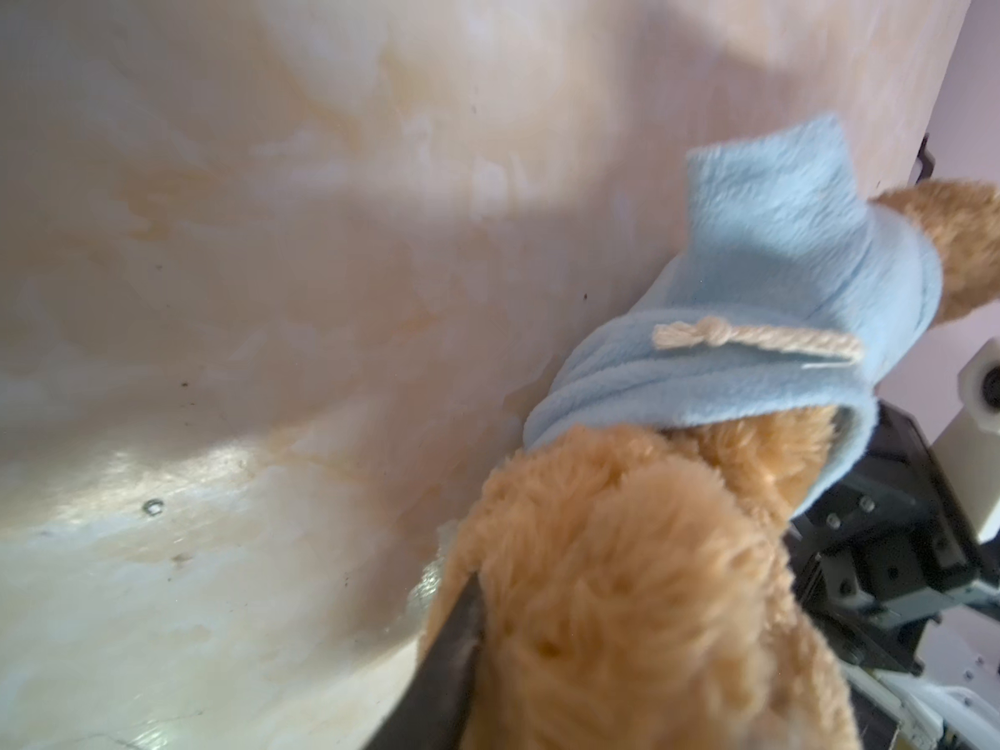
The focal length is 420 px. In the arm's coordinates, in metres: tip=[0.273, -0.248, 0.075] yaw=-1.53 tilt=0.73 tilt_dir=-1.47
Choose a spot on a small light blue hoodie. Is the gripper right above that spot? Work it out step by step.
Small light blue hoodie: pixel (799, 256)
Where the gripper would land: (415, 456)
Offset right in the image ≈ 0.104 m
Offset up in the image ≈ 0.058 m
Image right, in the arm's axes = (cos(yaw), sin(yaw)) = (cos(-1.53), sin(-1.53)) = (0.041, -0.999)
Image up, in the arm's axes = (-sin(yaw), cos(yaw)) = (0.999, 0.041)
Move = offset right * image right + offset up * image up = 0.104 * (0.041, -0.999) + 0.058 * (0.999, 0.041) = (0.062, -0.102) m
New position = tip + move = (0.273, -0.248) + (0.062, -0.102) = (0.335, -0.350) m
Length of the move = sqrt(0.062^2 + (-0.102)^2) = 0.119 m
Lined up (within 0.02 m)? 0.119 >= 0.02, so no
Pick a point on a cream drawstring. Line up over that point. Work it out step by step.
Cream drawstring: pixel (812, 342)
Where the gripper would land: (415, 456)
Offset right in the image ≈ 0.082 m
Offset up in the image ≈ 0.041 m
Image right, in the arm's axes = (cos(yaw), sin(yaw)) = (cos(-1.53), sin(-1.53)) = (0.041, -0.999)
Image up, in the arm's axes = (-sin(yaw), cos(yaw)) = (0.999, 0.041)
Move = offset right * image right + offset up * image up = 0.082 * (0.041, -0.999) + 0.041 * (0.999, 0.041) = (0.044, -0.080) m
New position = tip + move = (0.273, -0.248) + (0.044, -0.080) = (0.317, -0.328) m
Length of the move = sqrt(0.044^2 + (-0.080)^2) = 0.091 m
Lined up already (within 0.02 m)? 0.091 >= 0.02, so no
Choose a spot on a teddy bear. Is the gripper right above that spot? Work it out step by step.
Teddy bear: pixel (704, 417)
Where the gripper would land: (415, 456)
Offset right in the image ≈ 0.048 m
Offset up in the image ≈ 0.027 m
Image right, in the arm's axes = (cos(yaw), sin(yaw)) = (cos(-1.53), sin(-1.53)) = (0.041, -0.999)
Image up, in the arm's axes = (-sin(yaw), cos(yaw)) = (0.999, 0.041)
Move = offset right * image right + offset up * image up = 0.048 * (0.041, -0.999) + 0.027 * (0.999, 0.041) = (0.029, -0.047) m
New position = tip + move = (0.273, -0.248) + (0.029, -0.047) = (0.302, -0.295) m
Length of the move = sqrt(0.029^2 + (-0.047)^2) = 0.055 m
Lined up (within 0.02 m)? 0.055 >= 0.02, so no
